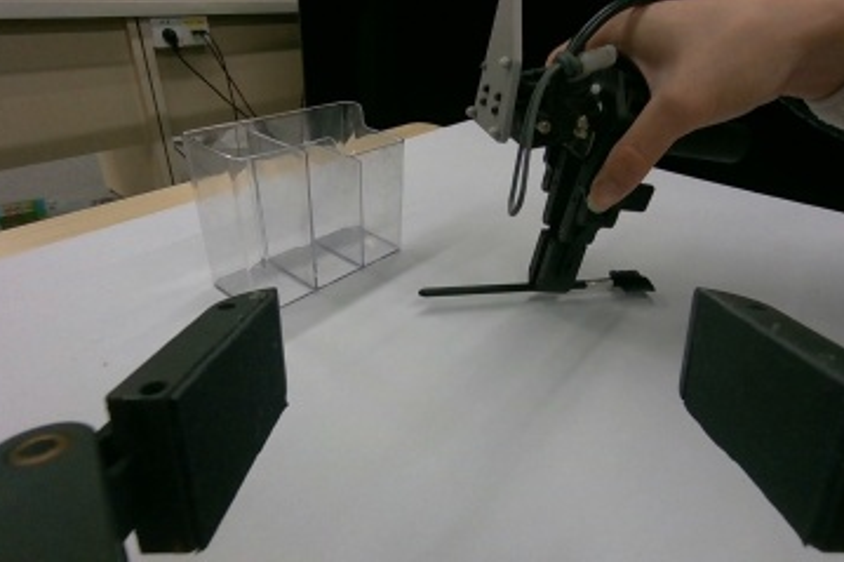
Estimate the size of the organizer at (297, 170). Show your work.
True size ≈ 13.2 cm
Opposite edges: (200, 224), (400, 184)
Apparent size = √((400 - 200)² + (224 - 184)²) = 204 px
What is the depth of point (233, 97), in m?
1.674
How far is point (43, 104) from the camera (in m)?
1.321
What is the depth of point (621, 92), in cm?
26.1
